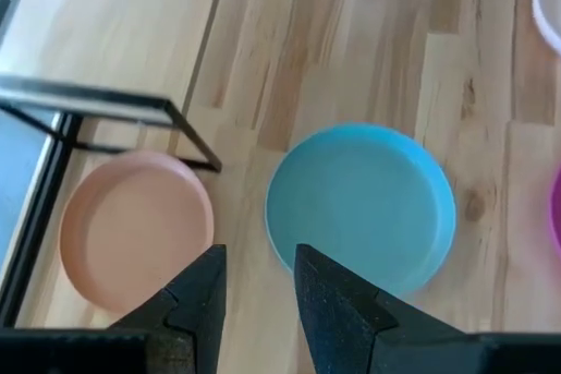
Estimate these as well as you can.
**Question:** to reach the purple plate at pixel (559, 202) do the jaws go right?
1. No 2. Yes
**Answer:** 2.

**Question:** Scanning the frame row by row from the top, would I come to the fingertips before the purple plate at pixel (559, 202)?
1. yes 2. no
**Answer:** 2.

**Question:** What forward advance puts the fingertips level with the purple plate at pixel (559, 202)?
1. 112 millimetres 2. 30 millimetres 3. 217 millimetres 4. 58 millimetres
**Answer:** 3.

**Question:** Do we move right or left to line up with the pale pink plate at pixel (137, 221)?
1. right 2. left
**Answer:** 2.

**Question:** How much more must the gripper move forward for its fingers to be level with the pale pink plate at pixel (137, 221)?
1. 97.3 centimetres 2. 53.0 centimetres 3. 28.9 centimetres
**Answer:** 3.

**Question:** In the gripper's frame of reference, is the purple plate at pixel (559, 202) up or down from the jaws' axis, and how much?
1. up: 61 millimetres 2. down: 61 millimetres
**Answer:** 2.

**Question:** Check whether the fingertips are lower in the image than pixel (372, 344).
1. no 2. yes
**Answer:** 1.

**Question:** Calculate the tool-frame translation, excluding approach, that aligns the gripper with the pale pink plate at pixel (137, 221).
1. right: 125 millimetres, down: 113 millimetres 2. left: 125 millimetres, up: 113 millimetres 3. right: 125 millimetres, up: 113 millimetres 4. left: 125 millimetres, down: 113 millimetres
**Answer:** 4.

